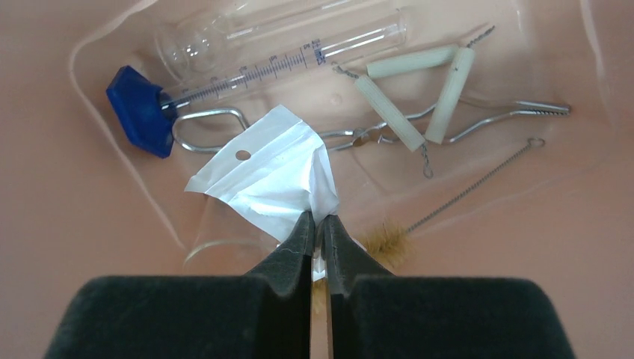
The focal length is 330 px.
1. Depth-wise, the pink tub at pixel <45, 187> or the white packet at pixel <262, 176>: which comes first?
The white packet
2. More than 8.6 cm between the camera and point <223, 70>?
Yes
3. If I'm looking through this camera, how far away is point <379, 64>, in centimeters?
19.3 cm
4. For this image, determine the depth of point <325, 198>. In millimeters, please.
130 mm
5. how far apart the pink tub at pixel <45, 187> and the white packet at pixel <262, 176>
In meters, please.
0.107 m
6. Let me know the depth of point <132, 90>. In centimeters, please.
18.2 cm
